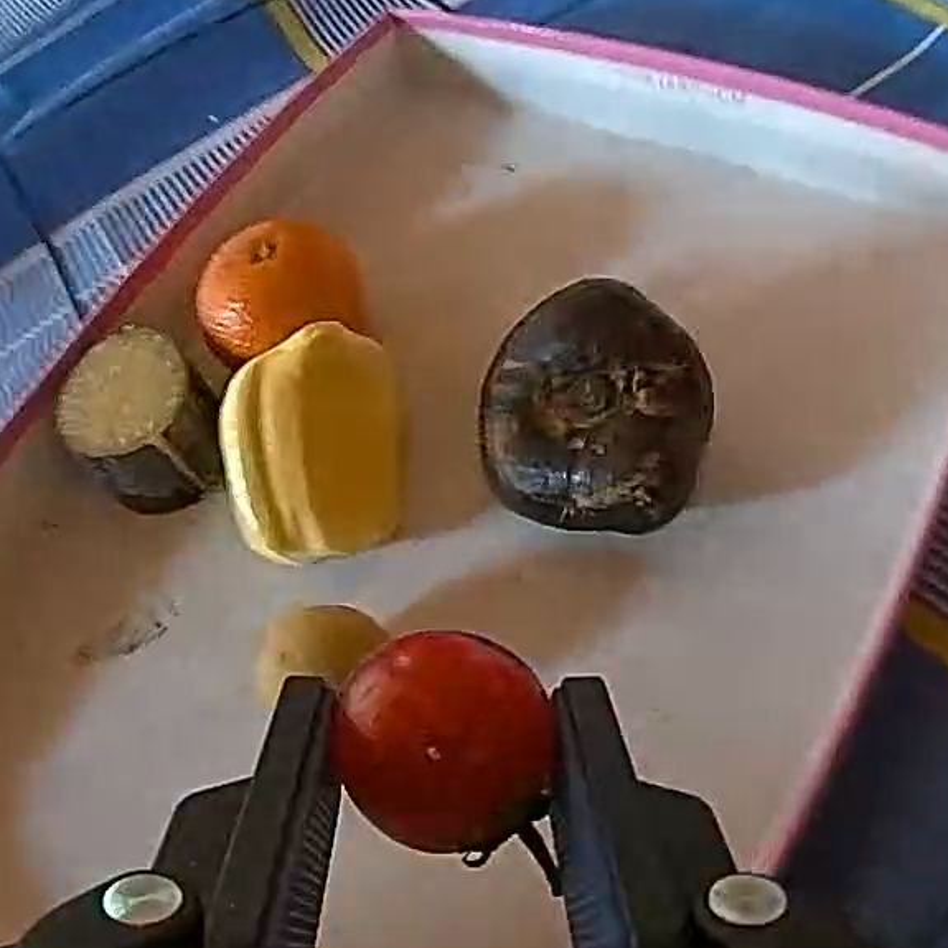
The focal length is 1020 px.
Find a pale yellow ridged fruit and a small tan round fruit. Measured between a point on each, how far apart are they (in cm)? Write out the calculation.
Pale yellow ridged fruit: at (310, 465), depth ≈ 20.3 cm
Small tan round fruit: at (319, 647), depth ≈ 18.2 cm
Offset in the image plane ≈ 3.3 cm
Depth offset = 20.3 - 18.2 = 2.1 cm
Distance = √(offset in the image plane² + depth offset²) = √(3.3² + 2.1²) = 3.9 cm
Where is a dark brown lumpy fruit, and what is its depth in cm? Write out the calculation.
Location: (596, 408)
Edges: (579, 532), (615, 281)
Apparent size = √((615 - 579)² + (532 - 281)²) = 254 px
True size ≈ 4.9 cm
Depth = focal length · true size / apparent size = 1020 · 4.9 / 254 = 19.7 cm
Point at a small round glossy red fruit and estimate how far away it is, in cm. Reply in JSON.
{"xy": [447, 762], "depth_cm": 10.6}
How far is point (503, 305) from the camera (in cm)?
24.5
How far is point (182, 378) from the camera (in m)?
0.221
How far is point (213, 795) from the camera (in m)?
0.096
